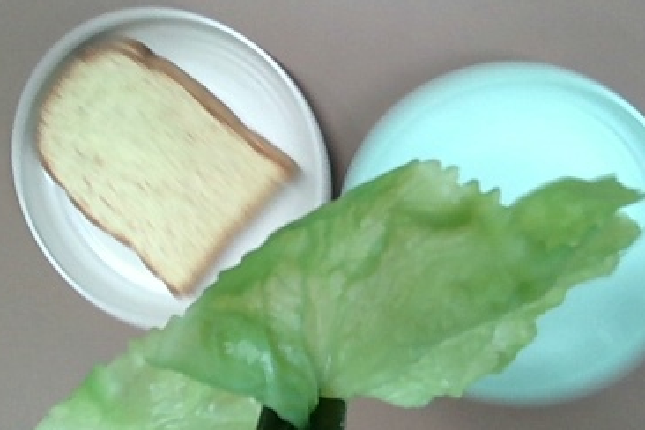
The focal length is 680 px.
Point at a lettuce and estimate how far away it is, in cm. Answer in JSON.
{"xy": [407, 288], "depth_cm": 14.5}
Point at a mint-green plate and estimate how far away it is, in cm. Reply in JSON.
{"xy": [517, 124], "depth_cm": 39.2}
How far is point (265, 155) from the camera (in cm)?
40.2
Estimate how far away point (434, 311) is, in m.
0.144
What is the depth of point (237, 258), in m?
0.430
